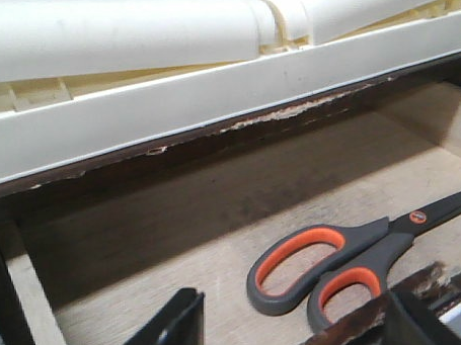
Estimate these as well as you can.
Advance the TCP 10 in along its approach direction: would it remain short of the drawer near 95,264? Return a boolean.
False
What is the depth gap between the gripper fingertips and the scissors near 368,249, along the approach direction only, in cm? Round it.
About 18 cm.
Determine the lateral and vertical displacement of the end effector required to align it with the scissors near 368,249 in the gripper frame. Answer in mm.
47 mm to the right and 75 mm down.
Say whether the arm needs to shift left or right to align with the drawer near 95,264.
Left.
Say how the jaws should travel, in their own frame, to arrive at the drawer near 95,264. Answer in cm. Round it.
12 cm to the left, 8 cm down and 16 cm forward.
